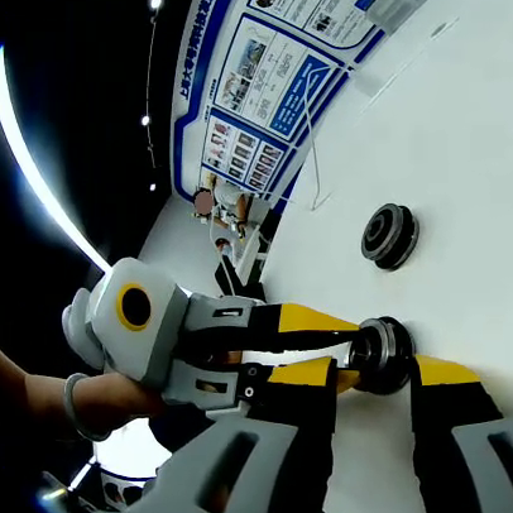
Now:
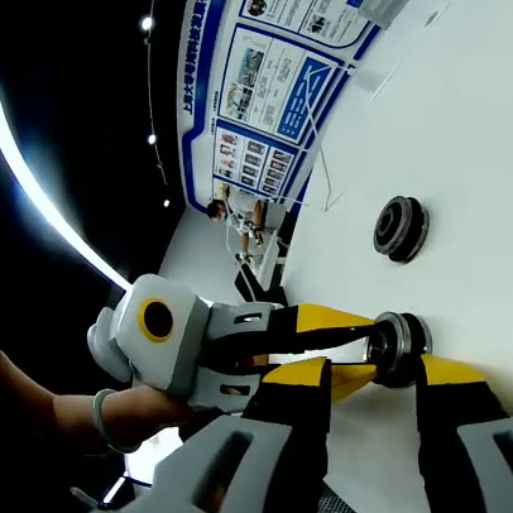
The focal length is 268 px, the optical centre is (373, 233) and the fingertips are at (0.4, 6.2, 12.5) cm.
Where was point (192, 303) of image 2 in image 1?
[171, 292]
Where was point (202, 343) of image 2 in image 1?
[179, 334]
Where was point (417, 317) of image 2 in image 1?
[403, 325]
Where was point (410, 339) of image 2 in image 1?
[395, 346]
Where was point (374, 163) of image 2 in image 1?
[367, 167]
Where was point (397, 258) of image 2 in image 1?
[384, 265]
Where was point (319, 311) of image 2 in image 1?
[302, 312]
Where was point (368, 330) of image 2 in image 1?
[352, 335]
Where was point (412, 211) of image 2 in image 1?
[403, 219]
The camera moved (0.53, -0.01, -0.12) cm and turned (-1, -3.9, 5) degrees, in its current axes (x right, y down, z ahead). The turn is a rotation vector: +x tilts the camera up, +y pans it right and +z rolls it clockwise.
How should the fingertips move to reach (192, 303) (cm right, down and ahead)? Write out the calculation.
Same point in image 1: (171, 292)
Lens distortion: too large to triangulate
Depth ≈ 14.0 cm
Right of the camera ≈ -11.7 cm
Down from the camera ≈ 4.6 cm
Offset = (right, down, depth) - fingertips = (-11.7, 4.6, 14.0) - (0.4, 6.2, 12.5) = (-12.1, -1.6, 1.5) cm
Between the fingers? no
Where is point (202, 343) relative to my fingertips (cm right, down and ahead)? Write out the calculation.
Same point in image 1: (179, 334)
Lens distortion: too large to triangulate
Depth ≈ 14.4 cm
Right of the camera ≈ -11.6 cm
Down from the camera ≈ 7.5 cm
Offset = (right, down, depth) - fingertips = (-11.6, 7.5, 14.4) - (0.4, 6.2, 12.5) = (-12.0, 1.3, 1.9) cm
Between the fingers? no
